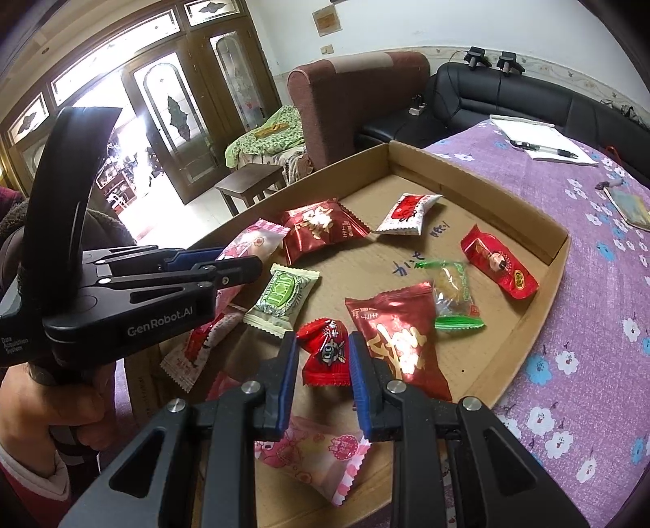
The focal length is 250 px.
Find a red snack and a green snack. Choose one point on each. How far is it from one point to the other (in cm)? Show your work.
Red snack: at (484, 250), depth ≈ 14.5 cm
Green snack: at (274, 314), depth ≈ 14.5 cm
Difference across the image ≈ 14.5 cm
Depth difference = 14.5 − 14.5 = 0.0 cm
Straight-line distance = √(difference across the image² + depth difference²) = √(14.5² + 0.0²) = 14.5 cm
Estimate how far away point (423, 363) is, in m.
0.106
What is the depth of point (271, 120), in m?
2.149
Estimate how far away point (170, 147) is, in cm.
212.6
